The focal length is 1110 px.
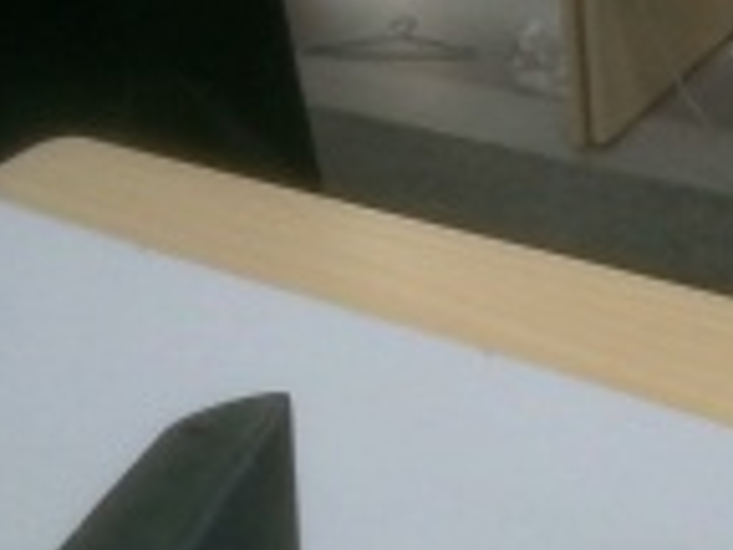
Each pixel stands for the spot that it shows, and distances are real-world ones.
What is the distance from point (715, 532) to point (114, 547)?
0.298 meters

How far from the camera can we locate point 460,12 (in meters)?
2.481

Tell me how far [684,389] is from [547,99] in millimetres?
1725

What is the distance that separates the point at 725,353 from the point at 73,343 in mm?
273

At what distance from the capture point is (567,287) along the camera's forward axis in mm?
493

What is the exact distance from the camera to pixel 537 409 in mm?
401

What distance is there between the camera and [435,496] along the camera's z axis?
1.225ft

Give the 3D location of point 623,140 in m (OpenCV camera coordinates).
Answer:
(0.452, -0.234, 1.925)

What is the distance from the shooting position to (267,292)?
1.624 ft

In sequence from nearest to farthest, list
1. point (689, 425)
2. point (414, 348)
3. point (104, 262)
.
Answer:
point (689, 425) < point (414, 348) < point (104, 262)

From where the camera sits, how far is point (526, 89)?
2148mm

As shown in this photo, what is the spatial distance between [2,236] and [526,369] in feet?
0.953

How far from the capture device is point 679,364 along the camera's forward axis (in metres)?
0.438

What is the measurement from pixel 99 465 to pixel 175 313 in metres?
0.093

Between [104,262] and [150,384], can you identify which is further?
[104,262]

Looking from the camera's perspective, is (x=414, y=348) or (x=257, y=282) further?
(x=257, y=282)

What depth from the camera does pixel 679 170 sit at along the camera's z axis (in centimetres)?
181.1

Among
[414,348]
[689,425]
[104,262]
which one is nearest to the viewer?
[689,425]

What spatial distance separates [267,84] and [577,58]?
55.9 cm

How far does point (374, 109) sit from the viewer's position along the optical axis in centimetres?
218.6

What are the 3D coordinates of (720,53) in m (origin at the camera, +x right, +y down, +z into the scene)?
(0.691, -0.431, 2.133)

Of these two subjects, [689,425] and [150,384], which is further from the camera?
[150,384]

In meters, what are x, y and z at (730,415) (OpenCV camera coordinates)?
(0.139, 0.053, 0.407)
